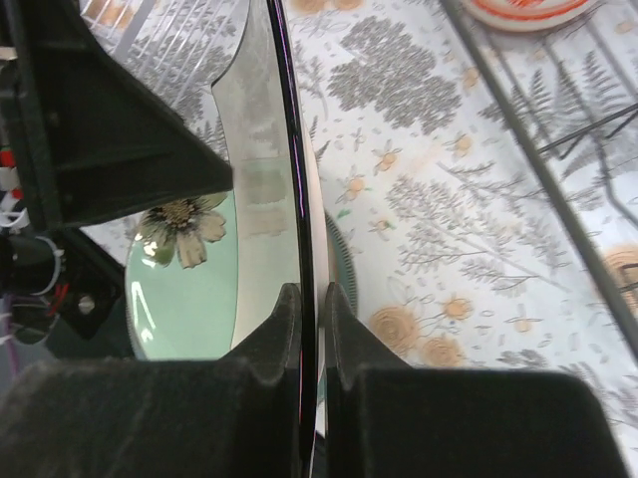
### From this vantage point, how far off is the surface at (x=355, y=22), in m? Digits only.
0.361

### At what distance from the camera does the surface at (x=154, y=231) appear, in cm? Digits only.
35.0

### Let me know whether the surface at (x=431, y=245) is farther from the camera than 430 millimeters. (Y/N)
N.

